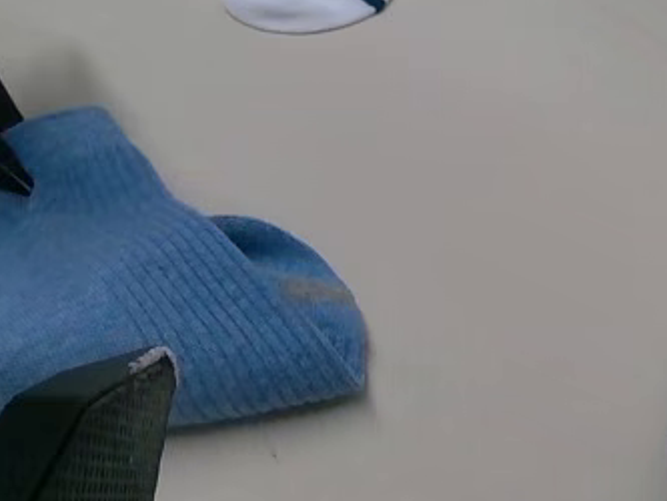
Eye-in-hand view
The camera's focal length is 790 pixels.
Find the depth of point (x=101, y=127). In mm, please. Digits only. 252
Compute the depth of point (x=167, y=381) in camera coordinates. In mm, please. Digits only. 103
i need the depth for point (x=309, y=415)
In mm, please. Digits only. 191
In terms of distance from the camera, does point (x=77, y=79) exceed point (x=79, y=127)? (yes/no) yes
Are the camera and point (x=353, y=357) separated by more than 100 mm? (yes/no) yes
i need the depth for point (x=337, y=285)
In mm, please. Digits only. 211
